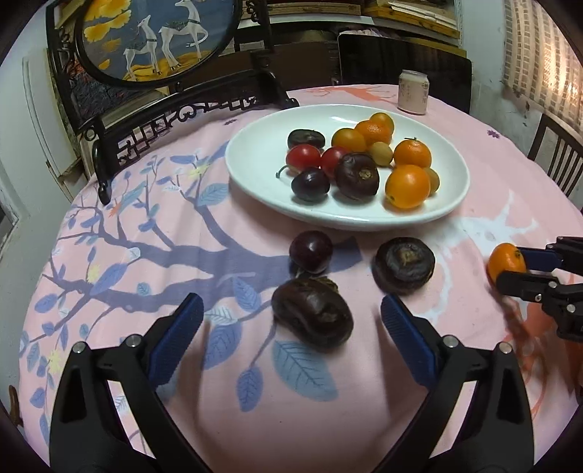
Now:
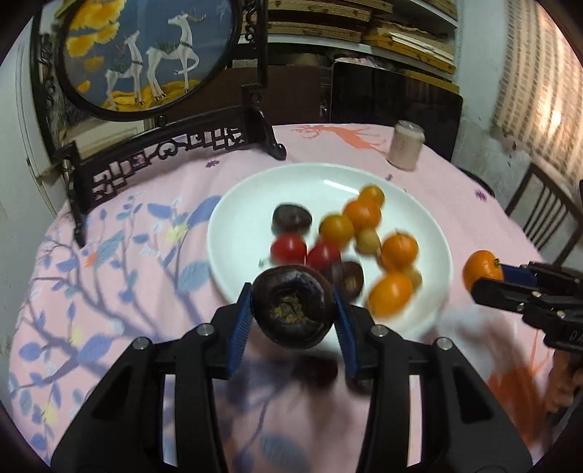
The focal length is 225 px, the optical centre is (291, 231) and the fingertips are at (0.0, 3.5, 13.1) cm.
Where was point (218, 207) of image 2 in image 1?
[235, 138]
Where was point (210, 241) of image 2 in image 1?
[229, 161]
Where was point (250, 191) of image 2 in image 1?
[265, 127]
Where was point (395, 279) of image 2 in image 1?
[410, 171]
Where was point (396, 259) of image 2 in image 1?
[409, 160]
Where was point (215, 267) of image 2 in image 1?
[236, 176]
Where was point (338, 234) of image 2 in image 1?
[349, 142]
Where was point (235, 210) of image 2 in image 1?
[252, 140]
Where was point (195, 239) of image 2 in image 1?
[215, 169]
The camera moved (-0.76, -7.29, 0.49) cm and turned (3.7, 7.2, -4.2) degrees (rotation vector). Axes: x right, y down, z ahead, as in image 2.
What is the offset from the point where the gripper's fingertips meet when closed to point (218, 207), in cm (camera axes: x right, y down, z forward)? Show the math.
Match in image 1: (235, 138)
Lens distortion: too large to triangulate
Depth by eye ≈ 22.4 cm
Right of the camera ≈ -7.6 cm
Down from the camera ≈ -2.4 cm
From the fingertips = (right, down, depth) − fingertips = (-7.6, -2.4, 22.4) − (0.0, 3.5, 13.1) = (-7.6, -5.9, 9.3) cm
Between the fingers? no
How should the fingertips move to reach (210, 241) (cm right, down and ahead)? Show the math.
Match in image 1: (229, 161)
Lens distortion: too large to triangulate
Depth by eye ≈ 18.9 cm
Right of the camera ≈ -7.2 cm
Down from the camera ≈ 0.9 cm
From the fingertips = (right, down, depth) − fingertips = (-7.2, 0.9, 18.9) − (0.0, 3.5, 13.1) = (-7.2, -2.6, 5.8) cm
Between the fingers? no
